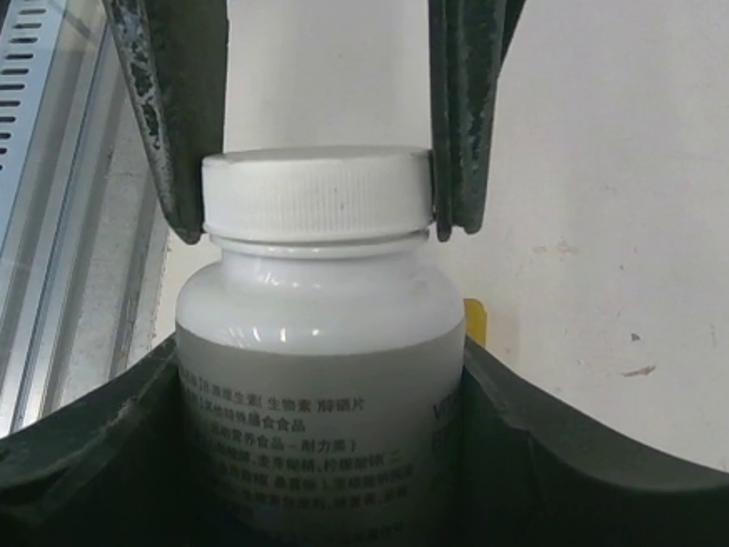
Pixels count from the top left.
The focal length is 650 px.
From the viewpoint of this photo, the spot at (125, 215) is 33.6 cm away.
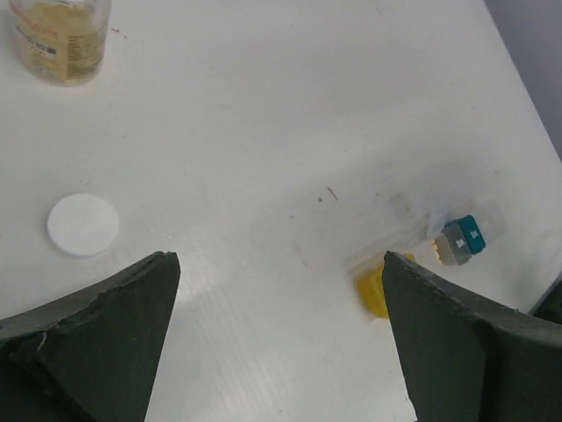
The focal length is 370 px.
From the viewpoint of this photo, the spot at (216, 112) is 30.0 cm away.
